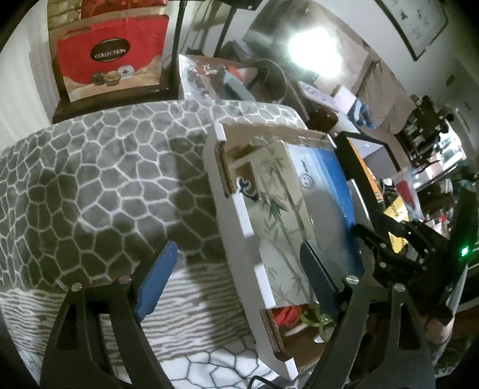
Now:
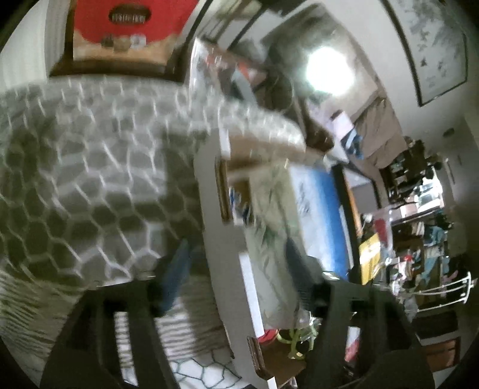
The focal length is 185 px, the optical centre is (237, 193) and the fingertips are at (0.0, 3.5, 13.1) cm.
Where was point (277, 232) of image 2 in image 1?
[281, 204]
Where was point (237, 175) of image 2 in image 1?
[239, 161]
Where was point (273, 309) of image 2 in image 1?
[288, 283]
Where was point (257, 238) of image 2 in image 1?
[264, 212]
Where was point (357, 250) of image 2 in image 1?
[381, 215]
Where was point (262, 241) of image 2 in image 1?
[269, 215]
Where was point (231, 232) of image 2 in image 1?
[233, 210]
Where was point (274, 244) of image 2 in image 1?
[280, 217]
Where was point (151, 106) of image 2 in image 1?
[148, 123]
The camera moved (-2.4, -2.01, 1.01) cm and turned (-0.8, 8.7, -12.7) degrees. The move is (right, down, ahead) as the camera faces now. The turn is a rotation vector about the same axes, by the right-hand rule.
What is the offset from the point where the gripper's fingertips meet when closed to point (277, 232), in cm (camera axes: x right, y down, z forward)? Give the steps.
Match in image 1: (281, 204)
Lens distortion: small
Without the rotation = (281, 204) rotated by (0.8, -8.7, 12.7) degrees = (249, 207)
Parallax in x = 249 - 277 = -28 px
Pixels from centre = 249 - 237 = 12 px
Depth = (focal length * move right - pixels from centre * move ahead) / parallax = (185 * (-2.4) - 12 * 1.01) / (-28) = (-444 - 12.12) / (-28) = -456.12 / (-28) = 16.3 cm
Right of the camera = (x - centre x) * depth / focal length = (277 - 237) * 16.3 / 185 = 3.5 cm
Down from the camera = (y - centre y) * depth / focal length = (232 - 193) * 16.3 / 185 = 3.4 cm
From the fingertips = (right, down, depth) - fingertips = (3.5, 3.4, 16.3) - (0.0, 3.5, 13.1) = (3.5, -0.1, 3.2) cm
Would closing now pinch that exact spot? no
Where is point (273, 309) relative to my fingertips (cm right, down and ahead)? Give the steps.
Match in image 1: (288, 283)
Lens distortion: too large to triangulate
Estimated depth ~ 13.8 cm
Right of the camera ~ 3.1 cm
Down from the camera ~ 10.2 cm
From the fingertips = (right, down, depth) - fingertips = (3.1, 10.2, 13.8) - (0.0, 3.5, 13.1) = (3.1, 6.7, 0.7) cm
Would closing now pinch that exact spot? no
